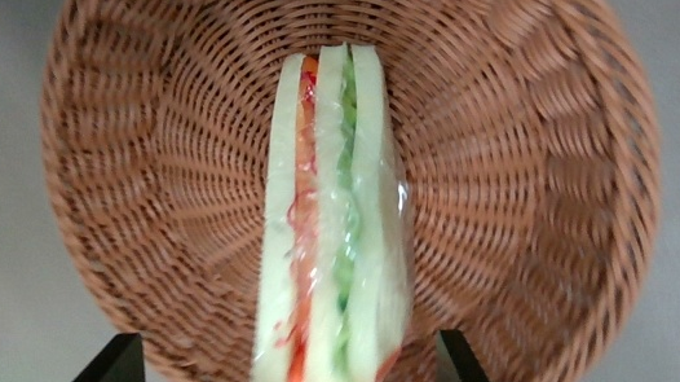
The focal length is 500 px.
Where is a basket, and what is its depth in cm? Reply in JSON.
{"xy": [521, 113], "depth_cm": 23.8}
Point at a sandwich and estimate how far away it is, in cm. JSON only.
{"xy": [329, 244], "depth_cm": 18.6}
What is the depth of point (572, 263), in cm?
23.0
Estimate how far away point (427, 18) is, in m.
0.24
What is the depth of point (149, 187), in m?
0.29
